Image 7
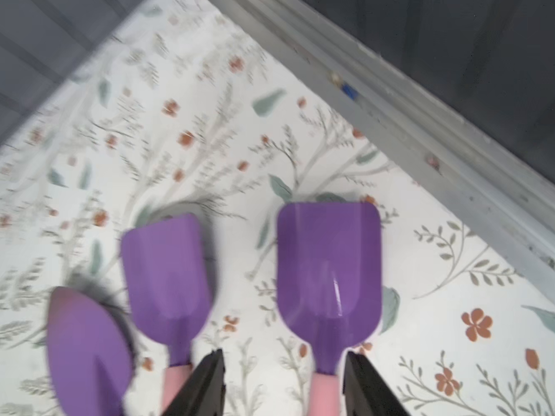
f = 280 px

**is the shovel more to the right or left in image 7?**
left

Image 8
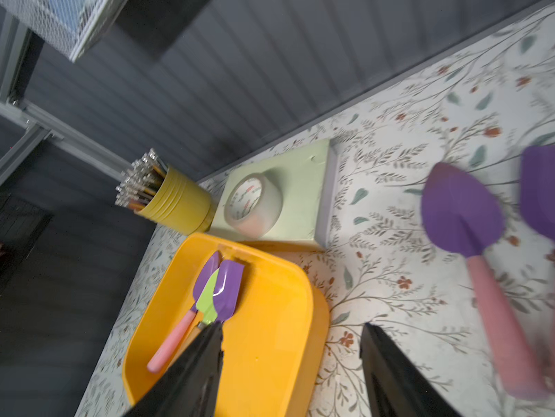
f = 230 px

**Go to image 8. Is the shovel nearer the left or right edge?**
right

